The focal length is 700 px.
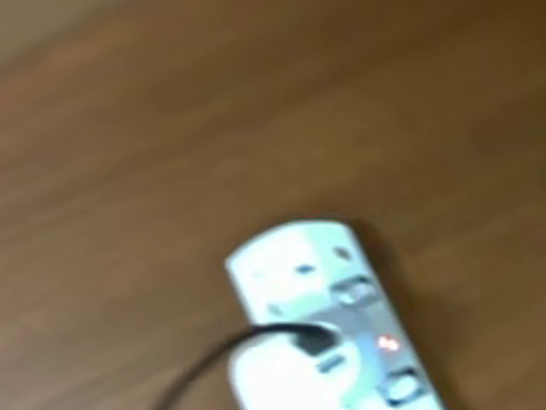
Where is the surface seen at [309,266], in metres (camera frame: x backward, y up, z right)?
(-0.368, -0.032, 0.020)

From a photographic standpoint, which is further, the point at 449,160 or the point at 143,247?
the point at 143,247

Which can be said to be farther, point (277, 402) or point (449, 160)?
point (449, 160)

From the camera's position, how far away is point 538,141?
386 mm

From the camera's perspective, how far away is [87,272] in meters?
0.430

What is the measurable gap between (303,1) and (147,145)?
0.136 metres

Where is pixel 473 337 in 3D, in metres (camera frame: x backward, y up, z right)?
(-0.356, -0.070, 0.106)

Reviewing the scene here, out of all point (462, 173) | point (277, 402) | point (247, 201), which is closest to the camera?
point (277, 402)

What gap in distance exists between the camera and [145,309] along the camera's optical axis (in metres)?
0.412

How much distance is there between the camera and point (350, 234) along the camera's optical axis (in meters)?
0.378

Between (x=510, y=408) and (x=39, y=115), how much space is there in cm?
34.3

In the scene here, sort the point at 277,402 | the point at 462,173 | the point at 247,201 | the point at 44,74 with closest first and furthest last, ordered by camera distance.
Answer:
the point at 277,402
the point at 462,173
the point at 247,201
the point at 44,74

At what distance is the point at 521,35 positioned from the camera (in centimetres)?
41.3

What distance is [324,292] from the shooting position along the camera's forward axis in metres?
0.360

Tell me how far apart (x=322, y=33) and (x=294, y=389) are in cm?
23.6

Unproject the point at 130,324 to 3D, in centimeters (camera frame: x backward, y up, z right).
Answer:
(-41.1, -6.9, -7.9)

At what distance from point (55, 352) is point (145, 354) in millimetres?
54

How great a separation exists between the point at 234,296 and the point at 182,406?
66 millimetres

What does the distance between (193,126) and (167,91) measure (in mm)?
32

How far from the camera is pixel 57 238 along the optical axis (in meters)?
0.444

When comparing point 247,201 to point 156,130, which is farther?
point 156,130

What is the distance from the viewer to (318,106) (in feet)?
1.416

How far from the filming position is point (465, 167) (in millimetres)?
392
